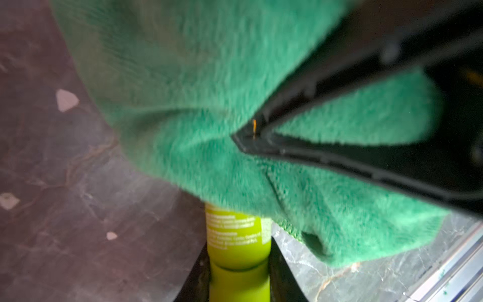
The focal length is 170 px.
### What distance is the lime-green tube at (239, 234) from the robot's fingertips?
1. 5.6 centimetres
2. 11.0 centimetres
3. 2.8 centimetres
3. 2.8 centimetres

